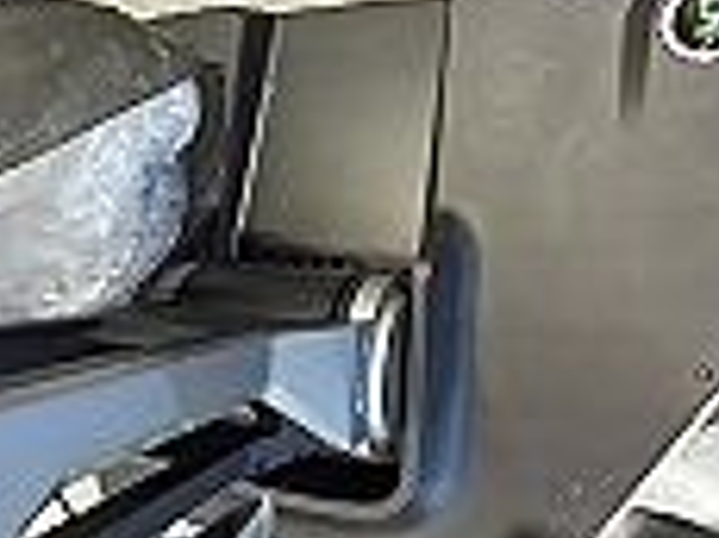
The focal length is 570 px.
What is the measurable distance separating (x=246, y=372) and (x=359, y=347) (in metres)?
0.09

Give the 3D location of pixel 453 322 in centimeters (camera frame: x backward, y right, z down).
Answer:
(-38.6, 6.4, 3.6)

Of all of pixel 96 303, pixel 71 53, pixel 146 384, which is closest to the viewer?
pixel 146 384

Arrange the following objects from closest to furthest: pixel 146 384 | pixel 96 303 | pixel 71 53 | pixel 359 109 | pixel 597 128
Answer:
pixel 146 384
pixel 71 53
pixel 96 303
pixel 597 128
pixel 359 109

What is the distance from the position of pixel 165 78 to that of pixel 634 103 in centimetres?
30.2

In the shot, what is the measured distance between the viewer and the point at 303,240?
49.2 centimetres

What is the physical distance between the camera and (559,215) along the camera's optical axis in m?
0.39

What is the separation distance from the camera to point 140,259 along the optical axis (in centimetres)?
36.3

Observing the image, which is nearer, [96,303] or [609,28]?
[96,303]

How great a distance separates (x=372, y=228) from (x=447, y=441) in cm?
17.8

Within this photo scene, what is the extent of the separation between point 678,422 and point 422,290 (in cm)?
17.8

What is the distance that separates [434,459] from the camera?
15.00 inches

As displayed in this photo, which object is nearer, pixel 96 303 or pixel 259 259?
pixel 96 303

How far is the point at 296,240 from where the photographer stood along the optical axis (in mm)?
495

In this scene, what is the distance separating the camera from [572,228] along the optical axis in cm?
38.2

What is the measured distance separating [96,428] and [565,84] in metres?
0.36

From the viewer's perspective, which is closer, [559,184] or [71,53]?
[71,53]

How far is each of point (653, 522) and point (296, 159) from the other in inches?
17.56

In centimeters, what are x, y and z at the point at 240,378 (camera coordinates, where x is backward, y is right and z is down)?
(-25.5, -5.3, 4.9)

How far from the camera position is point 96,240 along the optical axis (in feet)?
1.06

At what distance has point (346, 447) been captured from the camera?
328 mm

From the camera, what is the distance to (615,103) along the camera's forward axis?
15.00 inches

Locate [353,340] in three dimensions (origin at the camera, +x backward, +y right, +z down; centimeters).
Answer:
(-32.8, -0.4, 4.2)
